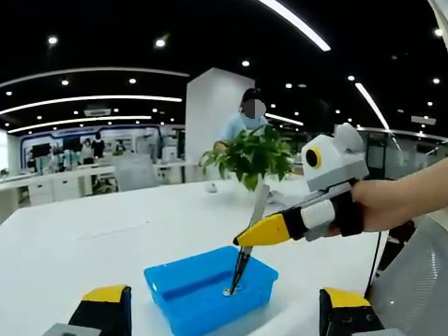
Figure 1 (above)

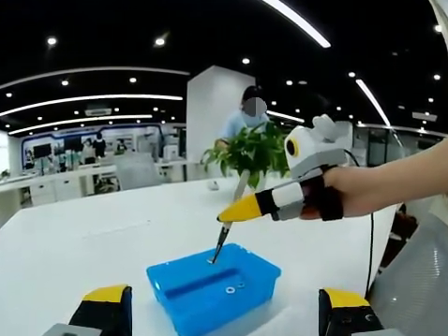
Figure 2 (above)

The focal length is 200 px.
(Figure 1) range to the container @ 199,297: 10.0 inches
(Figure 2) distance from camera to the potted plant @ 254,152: 29.3 inches
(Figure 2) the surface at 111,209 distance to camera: 27.7 inches
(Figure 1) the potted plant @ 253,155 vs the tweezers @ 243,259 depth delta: 22.8 inches
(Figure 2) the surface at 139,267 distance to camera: 12.9 inches
